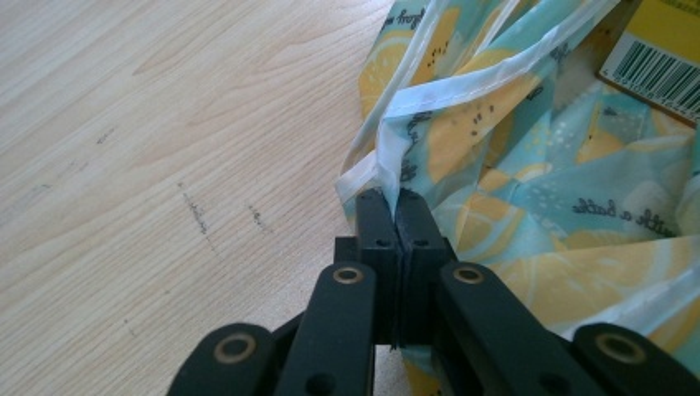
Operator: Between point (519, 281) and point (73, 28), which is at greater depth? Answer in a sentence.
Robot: Of the two, point (519, 281) and point (73, 28), the farther is point (73, 28).
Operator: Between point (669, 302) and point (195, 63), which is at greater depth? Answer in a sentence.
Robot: Of the two, point (669, 302) and point (195, 63), the farther is point (195, 63).
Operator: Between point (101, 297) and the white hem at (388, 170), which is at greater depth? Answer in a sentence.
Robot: Of the two, point (101, 297) and the white hem at (388, 170), the farther is point (101, 297).
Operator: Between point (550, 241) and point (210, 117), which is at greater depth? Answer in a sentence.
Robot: Of the two, point (550, 241) and point (210, 117), the farther is point (210, 117).
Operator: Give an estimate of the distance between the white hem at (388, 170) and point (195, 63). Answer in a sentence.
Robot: The 3D distance between the white hem at (388, 170) and point (195, 63) comes to 13.7 cm.
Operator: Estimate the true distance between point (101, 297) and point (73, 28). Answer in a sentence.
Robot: From point (101, 297) to point (73, 28) it is 17.4 cm.
